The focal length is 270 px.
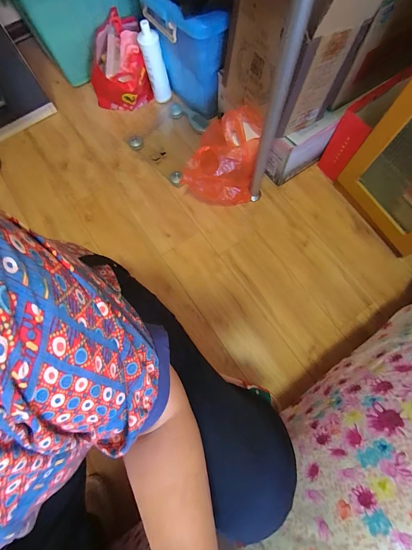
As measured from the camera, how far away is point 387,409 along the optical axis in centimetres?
43.6

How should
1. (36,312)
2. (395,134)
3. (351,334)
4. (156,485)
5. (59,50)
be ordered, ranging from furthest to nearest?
(59,50), (351,334), (395,134), (156,485), (36,312)

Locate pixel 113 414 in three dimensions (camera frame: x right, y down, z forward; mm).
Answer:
(-74, 111, 216)

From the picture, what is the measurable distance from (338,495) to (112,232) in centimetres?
95.2

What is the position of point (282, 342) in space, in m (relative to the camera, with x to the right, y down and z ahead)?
(0.240, 0.210, 0.825)

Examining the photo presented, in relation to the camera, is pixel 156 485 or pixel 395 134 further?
pixel 395 134

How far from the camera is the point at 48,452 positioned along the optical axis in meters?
0.205

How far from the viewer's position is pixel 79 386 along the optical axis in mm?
180

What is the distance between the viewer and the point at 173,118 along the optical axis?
1.062 metres

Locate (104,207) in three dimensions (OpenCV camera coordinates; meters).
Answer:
(-0.388, -0.263, 1.025)

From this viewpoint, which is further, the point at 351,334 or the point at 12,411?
the point at 351,334

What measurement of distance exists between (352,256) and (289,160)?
15.35 inches

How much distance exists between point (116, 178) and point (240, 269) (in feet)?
1.972

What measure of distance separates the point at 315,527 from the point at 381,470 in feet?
0.398

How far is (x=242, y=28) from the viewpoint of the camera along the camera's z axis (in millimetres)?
669

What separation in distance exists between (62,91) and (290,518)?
159.3 centimetres

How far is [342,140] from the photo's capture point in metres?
0.836

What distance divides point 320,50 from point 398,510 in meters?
0.824

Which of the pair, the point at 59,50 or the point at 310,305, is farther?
the point at 59,50

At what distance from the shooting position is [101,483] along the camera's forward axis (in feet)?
2.432

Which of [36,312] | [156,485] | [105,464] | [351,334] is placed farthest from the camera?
[351,334]

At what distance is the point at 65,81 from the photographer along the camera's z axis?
116.9 centimetres

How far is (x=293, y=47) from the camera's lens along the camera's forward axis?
0.506 meters
